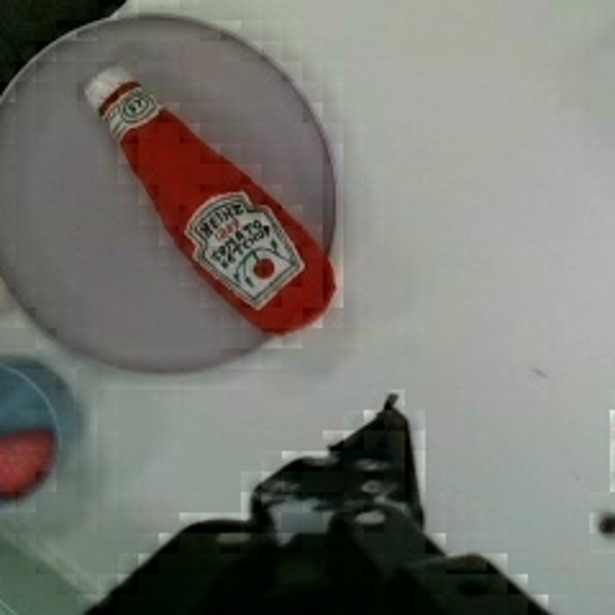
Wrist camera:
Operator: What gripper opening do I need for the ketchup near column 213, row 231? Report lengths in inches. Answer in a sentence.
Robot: The width across the ketchup near column 213, row 231 works out to 2.3 in.
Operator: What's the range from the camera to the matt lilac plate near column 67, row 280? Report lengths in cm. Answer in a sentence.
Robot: The estimated depth of the matt lilac plate near column 67, row 280 from the camera is 54.1 cm.
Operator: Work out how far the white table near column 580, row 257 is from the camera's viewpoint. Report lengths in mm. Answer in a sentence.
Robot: The camera is separated from the white table near column 580, row 257 by 565 mm.
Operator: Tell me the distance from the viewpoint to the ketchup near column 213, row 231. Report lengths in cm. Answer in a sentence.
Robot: From where the picture was taken, the ketchup near column 213, row 231 is about 49.5 cm away.
